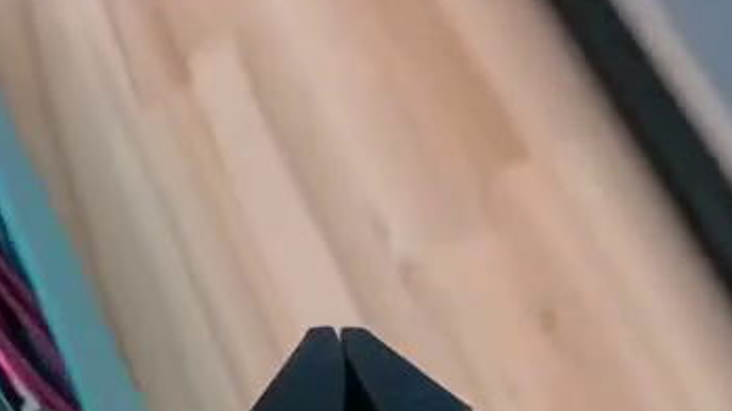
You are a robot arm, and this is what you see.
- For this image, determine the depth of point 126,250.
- That's 27.7 cm.
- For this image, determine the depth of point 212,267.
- That's 27.7 cm.
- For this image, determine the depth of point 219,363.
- That's 26.4 cm.
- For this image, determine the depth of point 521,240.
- That's 28.7 cm.
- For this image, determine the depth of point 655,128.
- That's 29.8 cm.
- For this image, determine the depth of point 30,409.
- That's 23.7 cm.
